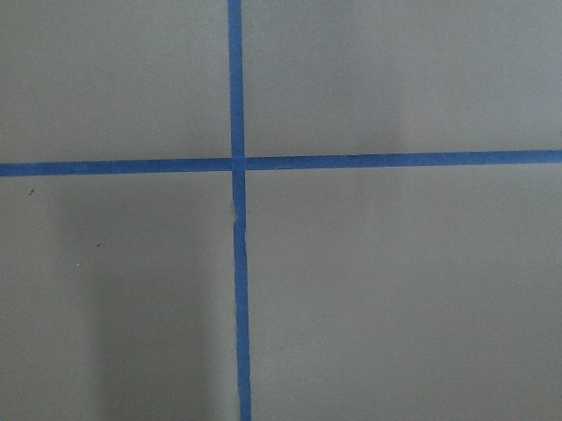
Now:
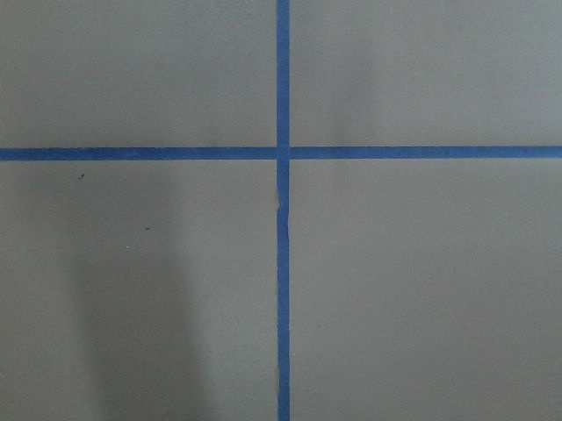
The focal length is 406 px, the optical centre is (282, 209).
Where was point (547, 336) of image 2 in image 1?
[537, 360]
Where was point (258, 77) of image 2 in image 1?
[210, 87]
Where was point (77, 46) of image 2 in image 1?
[28, 61]
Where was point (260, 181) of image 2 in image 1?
[215, 194]
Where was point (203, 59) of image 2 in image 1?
[153, 70]
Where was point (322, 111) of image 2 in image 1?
[278, 120]
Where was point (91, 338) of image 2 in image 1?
[42, 361]
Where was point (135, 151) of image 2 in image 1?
[85, 165]
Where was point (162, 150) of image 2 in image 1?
[113, 163]
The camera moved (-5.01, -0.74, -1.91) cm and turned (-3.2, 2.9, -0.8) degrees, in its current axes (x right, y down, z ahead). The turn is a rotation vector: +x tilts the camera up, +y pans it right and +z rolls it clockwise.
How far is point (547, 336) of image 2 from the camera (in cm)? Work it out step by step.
Match in image 1: (537, 360)
Lens distortion: small
Without the rotation = (537, 360) rotated by (3.2, -2.9, 0.8) degrees = (503, 334)
Parallax in x = 503 - 547 = -44 px
Pixels from centre = 503 - 282 = 221 px
Depth = (focal length * move right - pixels from centre * move ahead) / parallax = (406 * (-5.01) - 221 * (-1.91)) / (-44) = (-2034.06 - (-422.11)) / (-44) = -1611.95 / (-44) = 36.6 cm
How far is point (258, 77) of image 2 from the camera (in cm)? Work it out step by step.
Match in image 1: (210, 87)
Lens distortion: small
Without the rotation = (210, 87) rotated by (3.2, -2.9, 0.8) degrees = (189, 59)
Parallax in x = 189 - 258 = -69 px
Pixels from centre = 189 - 282 = -93 px
Depth = (focal length * move right - pixels from centre * move ahead) / parallax = (406 * (-5.01) - (-93) * (-1.91)) / (-69) = (-2034.06 - 177.63) / (-69) = -2211.69 / (-69) = 32.1 cm
